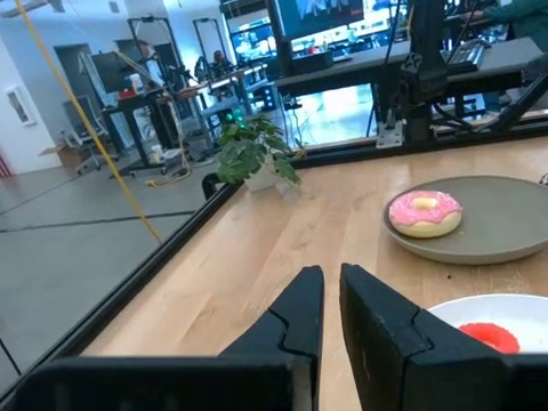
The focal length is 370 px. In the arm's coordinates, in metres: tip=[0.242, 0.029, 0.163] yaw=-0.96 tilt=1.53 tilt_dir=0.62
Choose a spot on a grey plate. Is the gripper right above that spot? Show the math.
Grey plate: pixel (497, 228)
Spot straight below the gripper: below the picture
Error right in the picture ≈ 0.193 m
Error up in the picture ≈ 0.290 m
Picture right, in the arm's axes = (cos(yaw), sin(yaw)) = (cos(-0.96), sin(-0.96)) = (0.574, -0.819)
Picture up, in the arm's axes = (-sin(yaw), cos(yaw)) = (0.819, 0.574)
Move = error right × picture right + error up × picture up = 0.193 × (0.574, -0.819) + 0.290 × (0.819, 0.574) = (0.348, 0.008) m
Goal = tip + move = (0.242, 0.029) + (0.348, 0.008) = (0.590, 0.037) m
Length of the move = √(0.348² + 0.008²) = 0.348 m
Lined up (within 0.02 m)? 0.348 ≥ 0.02, so no
